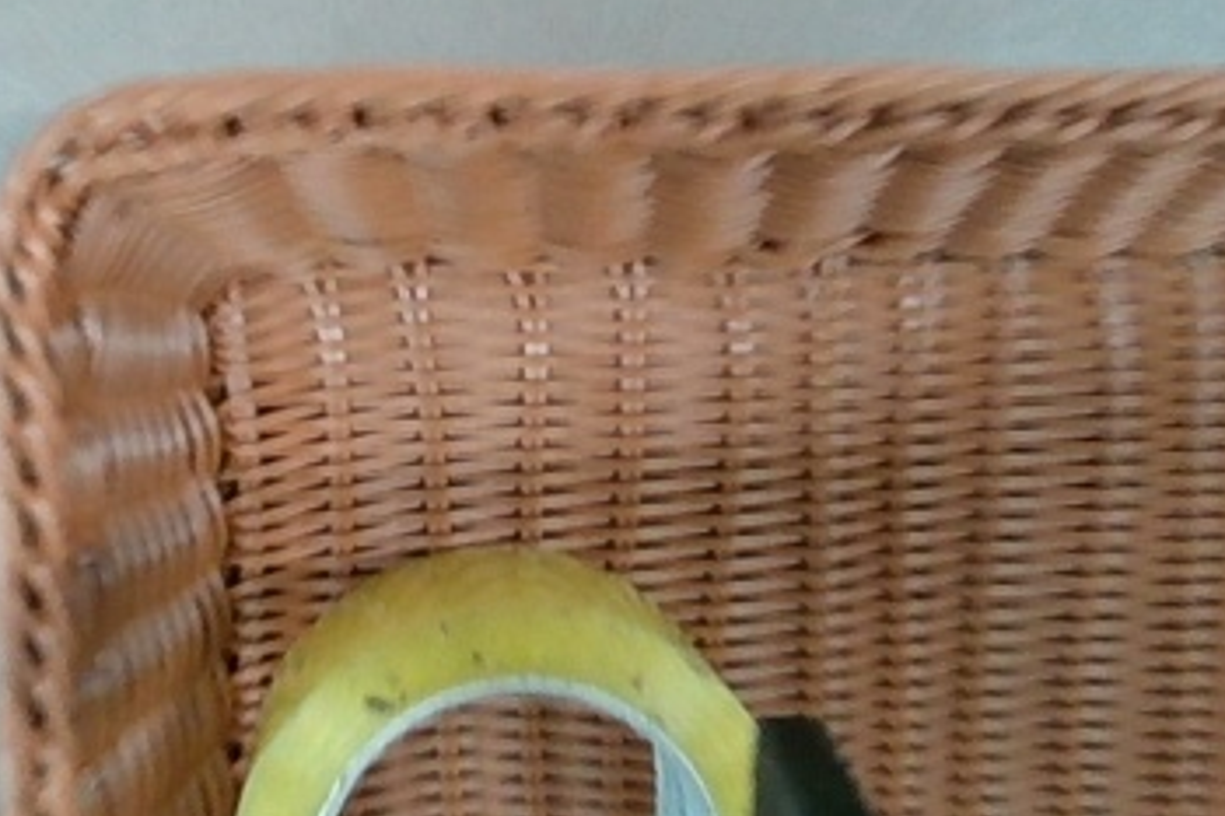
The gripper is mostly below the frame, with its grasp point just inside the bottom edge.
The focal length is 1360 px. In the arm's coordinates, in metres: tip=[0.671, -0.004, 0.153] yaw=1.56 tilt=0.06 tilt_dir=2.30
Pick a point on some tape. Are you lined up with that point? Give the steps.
Tape: pixel (491, 660)
Spot straight below the gripper: (375, 594)
Gap right in the picture ~ 0.020 m
Gap up in the picture ~ -0.007 m
Picture right, in the arm's axes = (cos(yaw), sin(yaw)) = (cos(1.56), sin(1.56)) = (0.011, 1.000)
Picture up, in the arm's axes = (-sin(yaw), cos(yaw)) = (-1.000, 0.011)
Move = gap right * picture right + gap up * picture up = 0.020 * (0.011, 1.000) + (-0.007) * (-1.000, 0.011) = (0.007, 0.020) m
New position = tip + move = (0.671, -0.004) + (0.007, 0.020) = (0.678, 0.016) m
Length of the move = sqrt(0.007**2 + 0.020**2) = 0.021 m
Lined up (within 0.02 m)? 0.021 >= 0.02, so no
